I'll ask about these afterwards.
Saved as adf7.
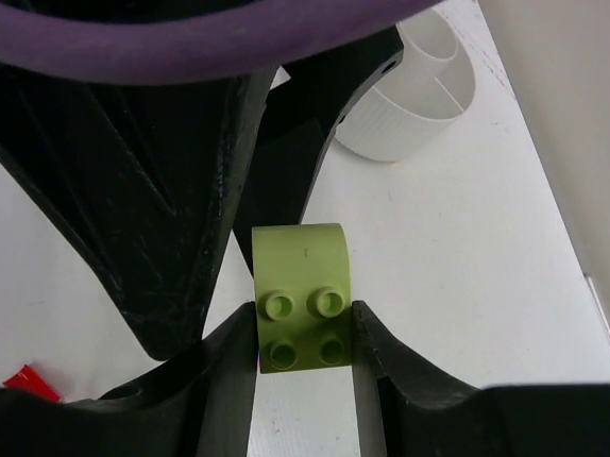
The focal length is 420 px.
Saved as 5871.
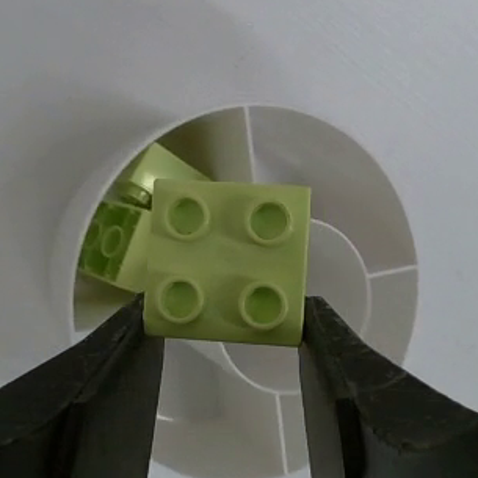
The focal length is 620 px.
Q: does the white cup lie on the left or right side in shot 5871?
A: right
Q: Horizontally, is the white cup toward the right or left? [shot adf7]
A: right
